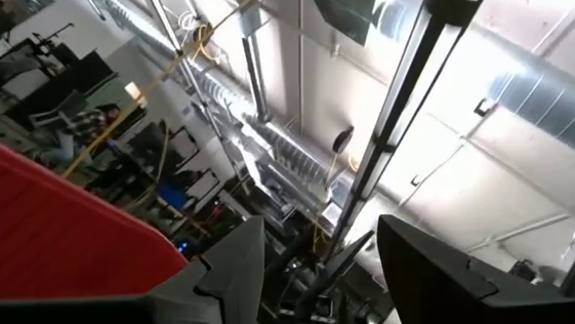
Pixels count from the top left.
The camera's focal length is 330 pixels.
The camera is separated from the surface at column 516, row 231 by 3.32 m.
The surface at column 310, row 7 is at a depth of 3.29 m.
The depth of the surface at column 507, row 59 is 1.73 m.
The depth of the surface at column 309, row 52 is 3.79 m.
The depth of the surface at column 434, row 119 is 3.08 m.
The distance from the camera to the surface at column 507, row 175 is 2.90 m.
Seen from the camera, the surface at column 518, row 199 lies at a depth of 3.01 m.
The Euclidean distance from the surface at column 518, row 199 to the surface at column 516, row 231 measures 0.52 m.
